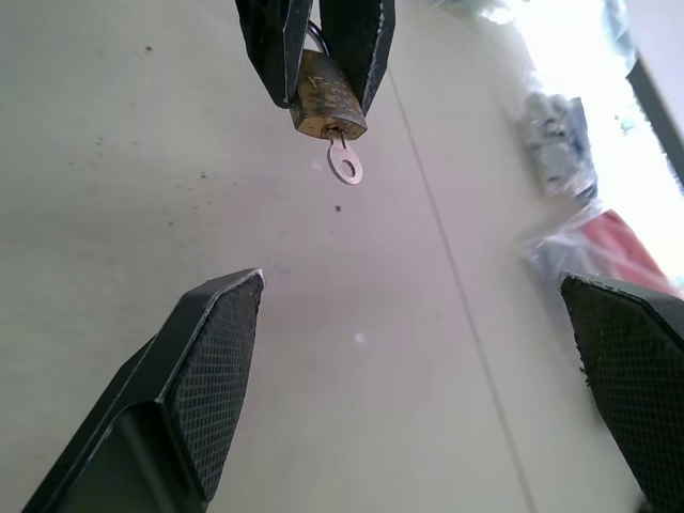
Find the real distance, not the image one, between the spot at pixel (x=623, y=366) and the spot at pixel (x=574, y=249).
[1] 43 centimeters
[2] 28 centimeters
2

Check the photo: how much farther is the spot at pixel (x=203, y=174) than the spot at pixel (x=623, y=366)?
[1] 4 centimeters
[2] 11 centimeters
[3] 7 centimeters
2

Distance from the spot at pixel (x=465, y=320) to the spot at pixel (x=610, y=398)?
[1] 43 centimeters
[2] 30 centimeters
[3] 20 centimeters
3

Give the 3D distance separating the spot at pixel (x=227, y=351) and the spot at pixel (x=345, y=223).
[1] 16 centimeters
[2] 10 centimeters
1

What's the depth of the spot at pixel (x=227, y=351) in this frame?
[1] 8 centimeters
[2] 14 centimeters
1

How far off is the spot at pixel (x=610, y=398) from whoever took this picture?
[1] 3 centimeters
[2] 8 centimeters
[3] 4 centimeters
[4] 14 centimeters
2

Depth reading at the spot at pixel (x=574, y=249)?
[1] 32 centimeters
[2] 19 centimeters
1

Is the spot at pixel (x=465, y=320) out past 40 centimeters from the camera?
[1] Yes
[2] No
2

